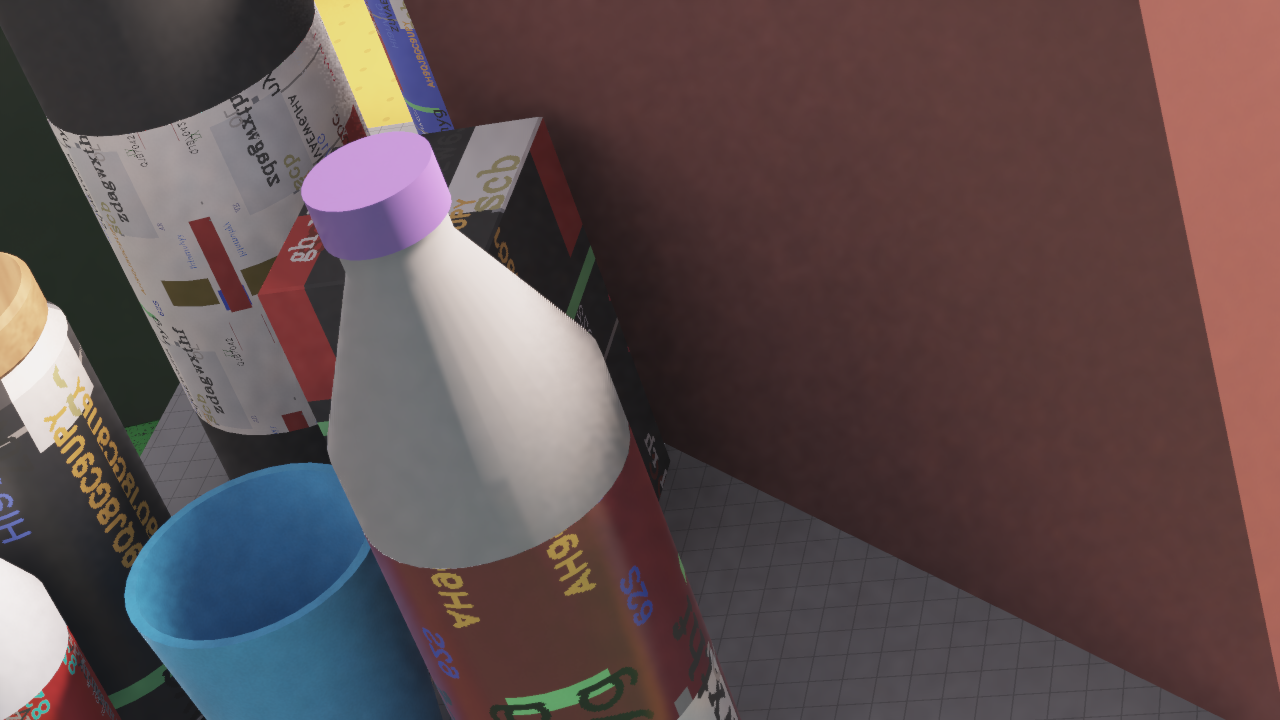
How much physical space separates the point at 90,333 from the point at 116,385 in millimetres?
69

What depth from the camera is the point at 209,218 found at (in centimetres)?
74.8

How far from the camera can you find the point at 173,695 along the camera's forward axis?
0.742 meters

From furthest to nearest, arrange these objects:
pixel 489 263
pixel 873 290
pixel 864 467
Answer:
1. pixel 864 467
2. pixel 873 290
3. pixel 489 263

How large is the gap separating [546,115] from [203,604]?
17.0 centimetres

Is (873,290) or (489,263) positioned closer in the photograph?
(489,263)

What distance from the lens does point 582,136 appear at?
71.9cm

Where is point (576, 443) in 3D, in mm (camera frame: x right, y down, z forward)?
(-14, 19, 564)

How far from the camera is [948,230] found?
0.604 metres

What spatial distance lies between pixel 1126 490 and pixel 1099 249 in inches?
3.03

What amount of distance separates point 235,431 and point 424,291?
269 millimetres

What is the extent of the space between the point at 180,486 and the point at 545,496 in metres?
0.328

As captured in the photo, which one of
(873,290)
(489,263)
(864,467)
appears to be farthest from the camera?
(864,467)

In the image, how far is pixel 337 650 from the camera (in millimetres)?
647

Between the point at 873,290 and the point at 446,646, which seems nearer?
the point at 446,646

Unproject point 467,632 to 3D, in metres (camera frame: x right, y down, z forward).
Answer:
(-0.040, 0.063, 0.583)

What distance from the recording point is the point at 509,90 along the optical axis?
73.7 cm

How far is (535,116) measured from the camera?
734 millimetres

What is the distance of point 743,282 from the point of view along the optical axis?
69.7cm

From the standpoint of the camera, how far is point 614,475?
578 mm

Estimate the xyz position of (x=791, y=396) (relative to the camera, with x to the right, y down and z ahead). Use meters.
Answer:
(0.043, 0.010, 0.716)

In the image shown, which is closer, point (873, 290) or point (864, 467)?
point (873, 290)

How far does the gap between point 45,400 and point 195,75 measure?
0.346 feet
